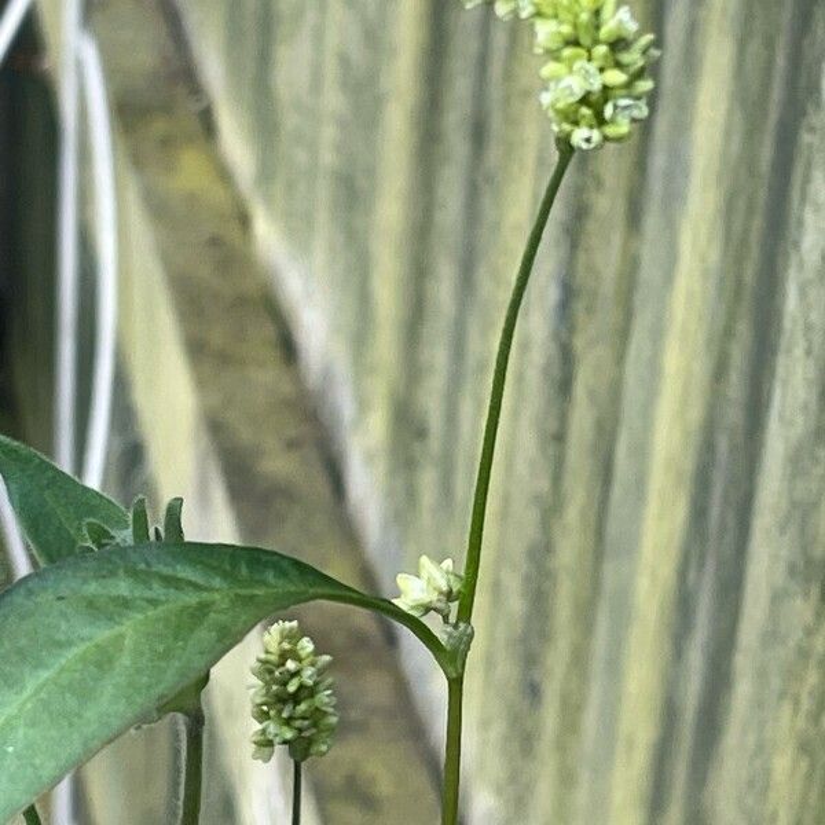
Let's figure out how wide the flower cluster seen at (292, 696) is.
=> 0.3 inches
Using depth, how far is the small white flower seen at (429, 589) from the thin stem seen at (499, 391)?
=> 1.1 inches
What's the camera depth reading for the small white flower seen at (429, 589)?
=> 11.0 inches
